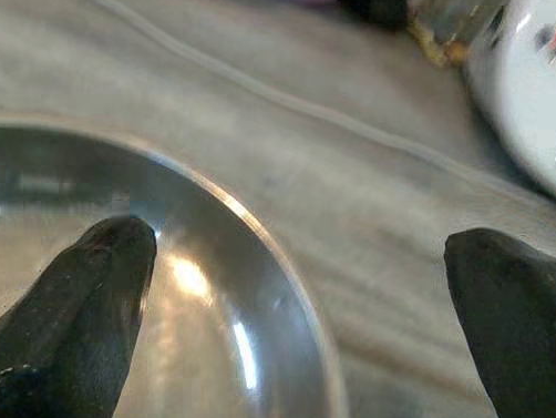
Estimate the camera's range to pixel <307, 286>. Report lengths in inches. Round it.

6 inches

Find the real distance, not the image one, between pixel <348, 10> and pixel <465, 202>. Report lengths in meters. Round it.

0.27 meters

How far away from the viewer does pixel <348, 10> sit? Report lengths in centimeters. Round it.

47 centimeters

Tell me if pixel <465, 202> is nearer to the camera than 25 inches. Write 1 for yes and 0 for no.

1

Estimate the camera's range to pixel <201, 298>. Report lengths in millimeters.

147 millimeters

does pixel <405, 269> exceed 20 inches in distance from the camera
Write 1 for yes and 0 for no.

0

